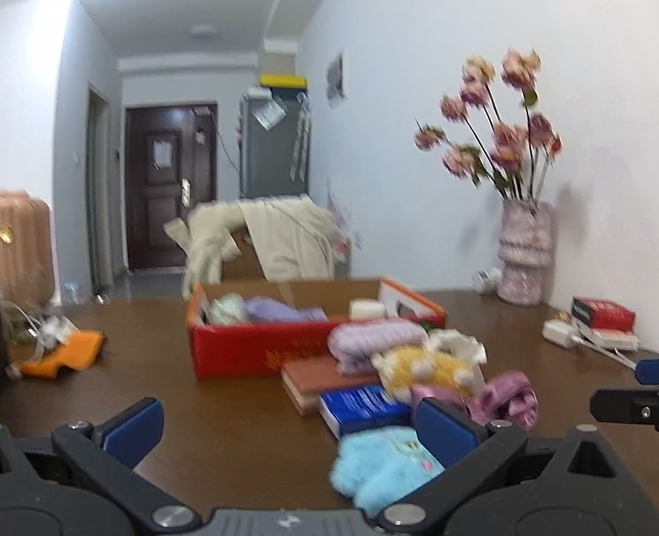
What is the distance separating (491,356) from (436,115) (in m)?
1.028

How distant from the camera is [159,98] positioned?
4141 millimetres

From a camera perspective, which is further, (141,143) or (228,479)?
(141,143)

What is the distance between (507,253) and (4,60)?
332.4 centimetres

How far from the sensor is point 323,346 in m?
0.452

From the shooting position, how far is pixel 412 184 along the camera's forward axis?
1525mm

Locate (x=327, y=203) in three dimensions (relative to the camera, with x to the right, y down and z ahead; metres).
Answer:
(-0.013, -0.441, 2.706)

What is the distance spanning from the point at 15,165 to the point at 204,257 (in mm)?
2116

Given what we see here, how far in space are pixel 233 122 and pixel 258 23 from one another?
142.4 centimetres

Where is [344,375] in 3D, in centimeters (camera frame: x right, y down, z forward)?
(1.6, 10.8, 39.3)

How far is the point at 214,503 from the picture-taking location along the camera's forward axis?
0.783 ft

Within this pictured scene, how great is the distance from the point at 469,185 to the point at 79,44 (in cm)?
315.9

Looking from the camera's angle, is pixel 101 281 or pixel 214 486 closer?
pixel 214 486

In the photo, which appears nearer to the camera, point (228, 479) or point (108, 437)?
point (108, 437)

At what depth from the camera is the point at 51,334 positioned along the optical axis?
0.475 meters

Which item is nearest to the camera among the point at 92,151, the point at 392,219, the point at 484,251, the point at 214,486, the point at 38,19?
the point at 214,486

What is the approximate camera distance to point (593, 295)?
70.8cm

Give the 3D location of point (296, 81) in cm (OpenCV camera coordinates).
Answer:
(-24.4, -158.8, 309.4)

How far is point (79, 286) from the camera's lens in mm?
2814

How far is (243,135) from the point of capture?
298.6 cm

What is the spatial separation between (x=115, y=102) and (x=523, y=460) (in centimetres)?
480.8

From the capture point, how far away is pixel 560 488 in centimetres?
5.8

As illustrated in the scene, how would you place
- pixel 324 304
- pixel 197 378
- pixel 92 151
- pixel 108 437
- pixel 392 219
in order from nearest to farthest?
pixel 108 437, pixel 197 378, pixel 324 304, pixel 392 219, pixel 92 151
